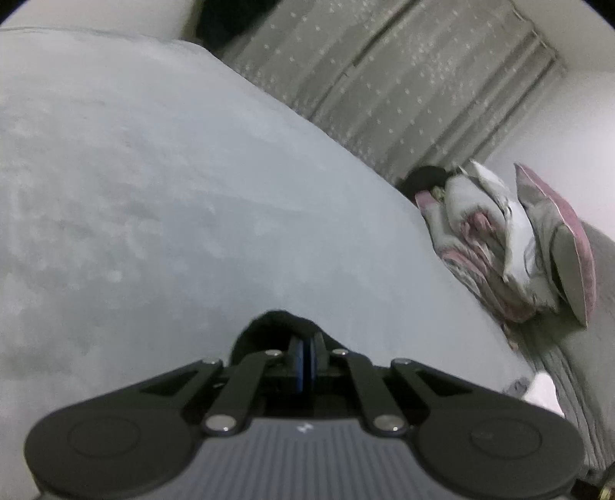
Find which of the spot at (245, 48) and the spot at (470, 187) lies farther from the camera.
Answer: the spot at (245, 48)
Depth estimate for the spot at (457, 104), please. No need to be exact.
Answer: 184 centimetres
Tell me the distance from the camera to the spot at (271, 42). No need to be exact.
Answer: 195 centimetres
